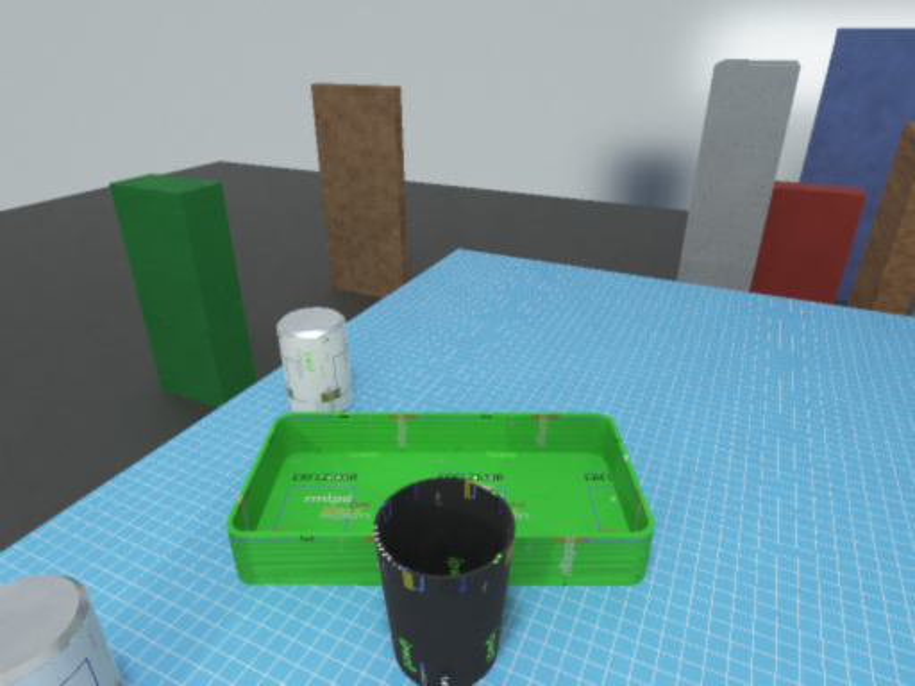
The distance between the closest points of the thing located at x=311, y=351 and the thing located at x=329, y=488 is 0.060 meters.
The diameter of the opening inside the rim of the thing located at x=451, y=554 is 0.086 meters.
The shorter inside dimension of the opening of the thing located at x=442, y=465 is 0.162 meters.
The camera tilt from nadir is 63 degrees.
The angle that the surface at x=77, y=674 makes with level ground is 90 degrees.
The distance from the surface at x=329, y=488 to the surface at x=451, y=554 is 0.175 meters.
